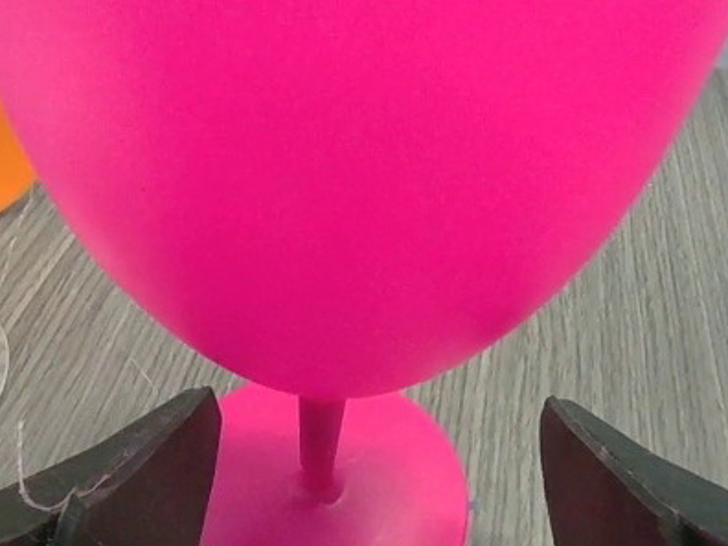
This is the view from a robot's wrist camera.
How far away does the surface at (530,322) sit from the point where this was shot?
roughly 21.9 cm
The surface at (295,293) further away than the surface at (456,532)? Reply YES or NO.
NO
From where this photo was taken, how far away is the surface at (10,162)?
roughly 22.2 cm
